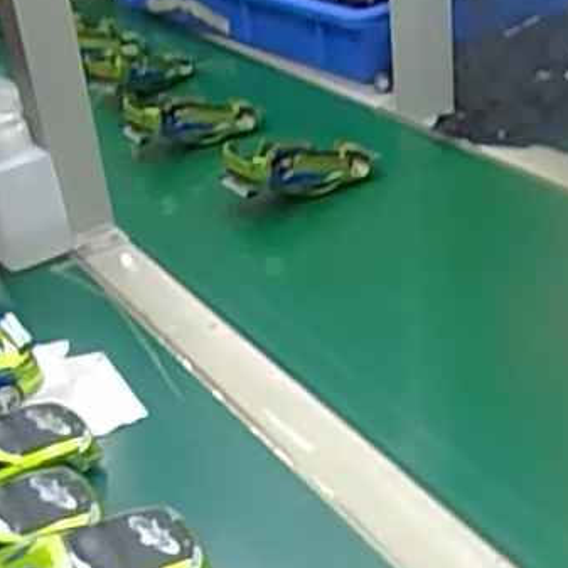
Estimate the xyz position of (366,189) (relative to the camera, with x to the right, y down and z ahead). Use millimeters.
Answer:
(68, -78, 839)

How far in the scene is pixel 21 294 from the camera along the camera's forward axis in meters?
0.726

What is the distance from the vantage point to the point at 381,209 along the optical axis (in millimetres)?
816

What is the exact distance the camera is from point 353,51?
1015 mm

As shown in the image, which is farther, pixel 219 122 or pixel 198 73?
pixel 198 73

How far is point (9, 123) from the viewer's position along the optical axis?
2.366 feet

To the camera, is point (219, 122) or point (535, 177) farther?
point (219, 122)

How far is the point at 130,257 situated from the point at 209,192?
0.524ft

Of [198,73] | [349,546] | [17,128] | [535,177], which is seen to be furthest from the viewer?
[198,73]

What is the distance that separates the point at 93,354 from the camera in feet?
2.068

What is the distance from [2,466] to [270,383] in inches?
6.11

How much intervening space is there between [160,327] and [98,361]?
6.4cm

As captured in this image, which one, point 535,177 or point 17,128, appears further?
point 535,177

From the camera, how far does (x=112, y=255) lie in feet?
2.516

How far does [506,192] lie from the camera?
2.618 feet

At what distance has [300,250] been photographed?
0.801 metres

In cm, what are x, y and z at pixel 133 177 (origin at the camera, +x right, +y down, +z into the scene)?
(-14.1, -10.0, 96.8)

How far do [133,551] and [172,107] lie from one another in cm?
55.3

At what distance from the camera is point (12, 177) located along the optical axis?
742 millimetres

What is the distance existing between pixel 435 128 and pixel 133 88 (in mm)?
342

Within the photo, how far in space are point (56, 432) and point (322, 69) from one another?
624 millimetres

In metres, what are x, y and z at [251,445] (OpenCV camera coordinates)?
(-0.017, 0.086, 0.543)

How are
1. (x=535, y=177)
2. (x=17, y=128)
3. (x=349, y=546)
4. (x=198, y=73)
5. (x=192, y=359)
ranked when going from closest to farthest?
(x=349, y=546)
(x=192, y=359)
(x=17, y=128)
(x=535, y=177)
(x=198, y=73)
